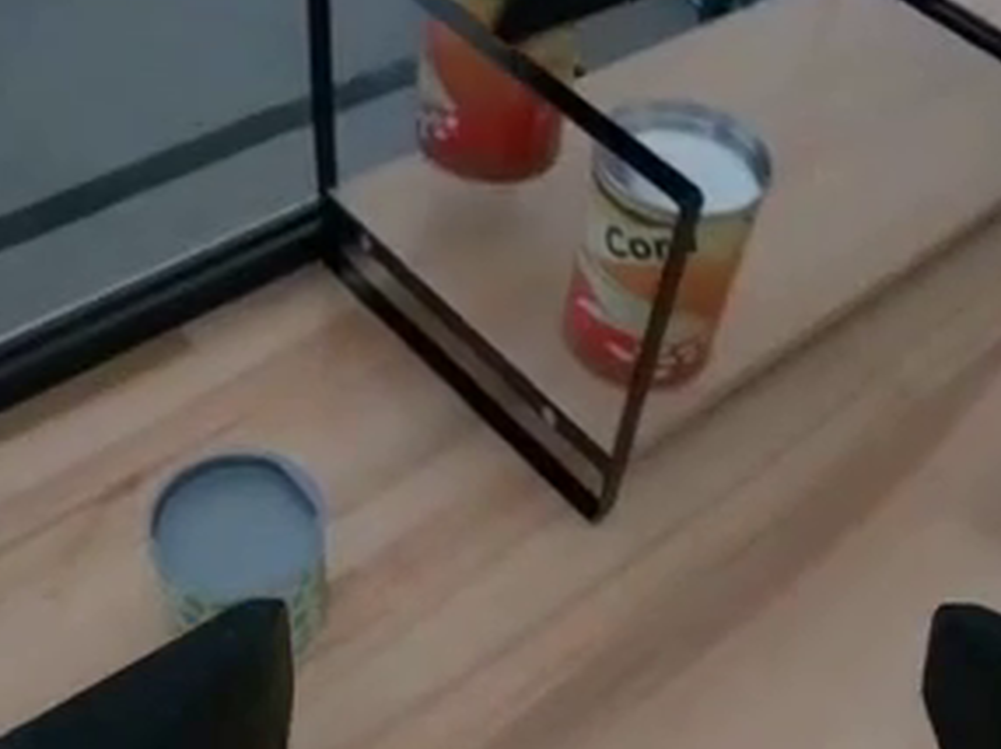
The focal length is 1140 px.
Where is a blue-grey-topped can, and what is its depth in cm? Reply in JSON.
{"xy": [232, 530], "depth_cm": 41.4}
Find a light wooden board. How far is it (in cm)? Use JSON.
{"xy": [911, 134], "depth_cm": 62.9}
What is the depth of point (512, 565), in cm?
48.0
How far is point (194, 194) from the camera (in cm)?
185.1
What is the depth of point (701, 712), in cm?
44.9
